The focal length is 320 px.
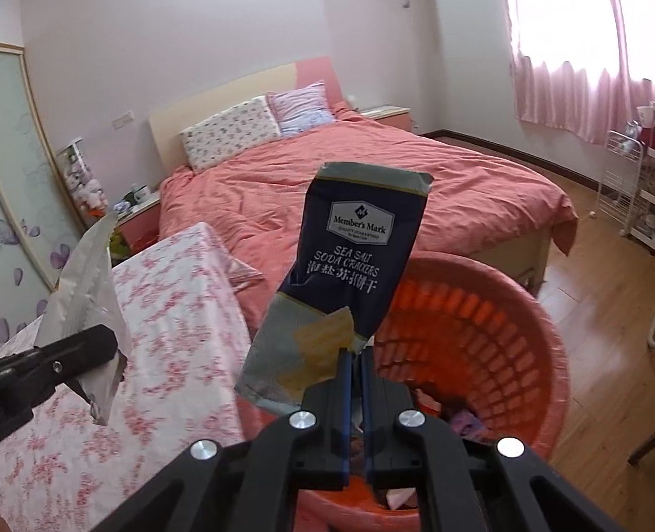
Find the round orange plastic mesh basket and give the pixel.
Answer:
(513,337)

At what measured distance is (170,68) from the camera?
6.081 ft

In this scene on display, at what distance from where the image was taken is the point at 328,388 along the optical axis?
0.10 metres

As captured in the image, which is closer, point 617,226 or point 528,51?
point 617,226

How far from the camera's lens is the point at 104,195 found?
2.04 m

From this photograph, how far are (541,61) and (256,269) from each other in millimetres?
2380

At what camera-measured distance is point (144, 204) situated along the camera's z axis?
2.00 meters

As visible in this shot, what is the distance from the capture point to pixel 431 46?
2470 millimetres

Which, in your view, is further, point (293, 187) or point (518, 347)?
point (293, 187)

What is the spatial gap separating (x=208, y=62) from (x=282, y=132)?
2.866 feet

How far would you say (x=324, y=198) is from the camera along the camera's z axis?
137 millimetres

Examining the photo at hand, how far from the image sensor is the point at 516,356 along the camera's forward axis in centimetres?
26.9

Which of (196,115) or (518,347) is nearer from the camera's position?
(518,347)

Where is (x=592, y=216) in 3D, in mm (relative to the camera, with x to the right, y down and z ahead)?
(1597, -331, 1417)

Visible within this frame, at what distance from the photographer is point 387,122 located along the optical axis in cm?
234.1

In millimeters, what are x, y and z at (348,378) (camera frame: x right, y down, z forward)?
(6, 37, 99)

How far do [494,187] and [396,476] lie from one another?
1.06 meters

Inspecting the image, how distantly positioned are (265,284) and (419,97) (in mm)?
2797
